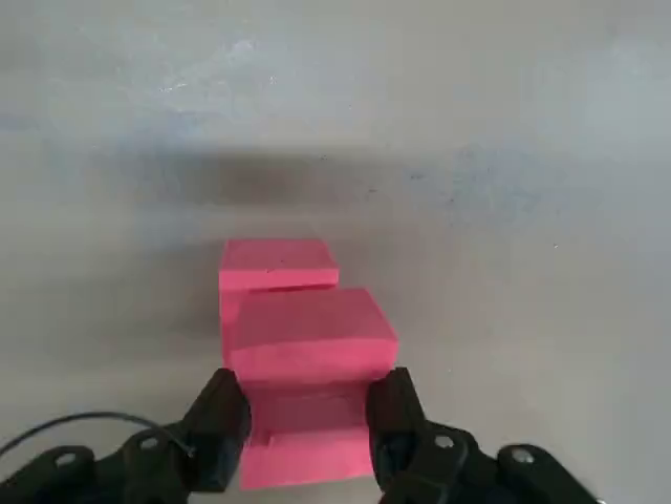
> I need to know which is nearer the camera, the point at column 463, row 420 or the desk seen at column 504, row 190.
The desk seen at column 504, row 190.
